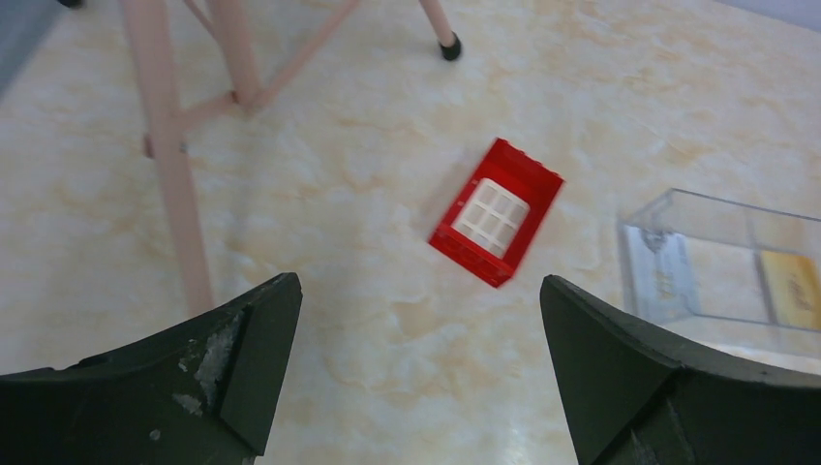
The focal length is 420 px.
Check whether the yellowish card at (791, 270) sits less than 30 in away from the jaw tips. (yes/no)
Yes.
